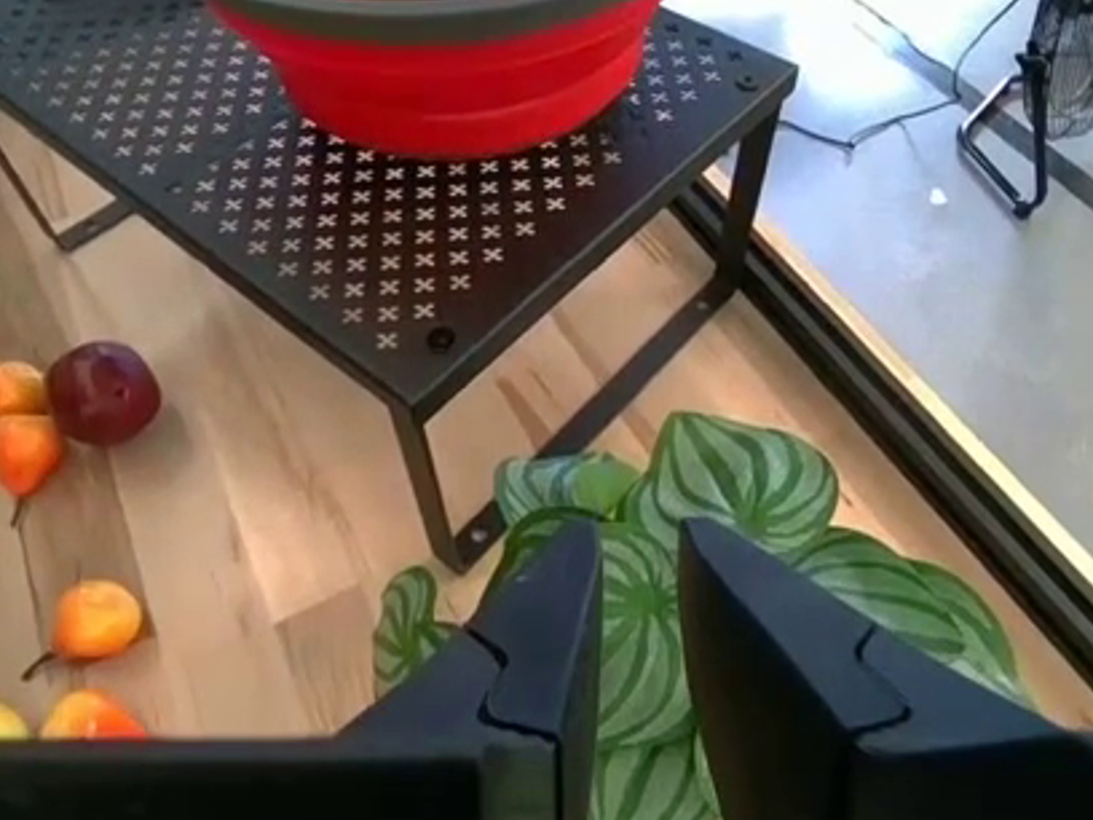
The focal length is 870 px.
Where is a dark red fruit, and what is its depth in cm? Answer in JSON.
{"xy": [103, 387], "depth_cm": 38.3}
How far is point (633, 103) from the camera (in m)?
0.338
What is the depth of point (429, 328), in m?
0.272
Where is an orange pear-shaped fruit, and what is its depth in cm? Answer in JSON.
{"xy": [89, 719], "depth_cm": 30.9}
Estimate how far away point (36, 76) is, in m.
0.353
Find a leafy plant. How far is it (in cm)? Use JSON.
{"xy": [740, 475], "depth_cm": 23.7}
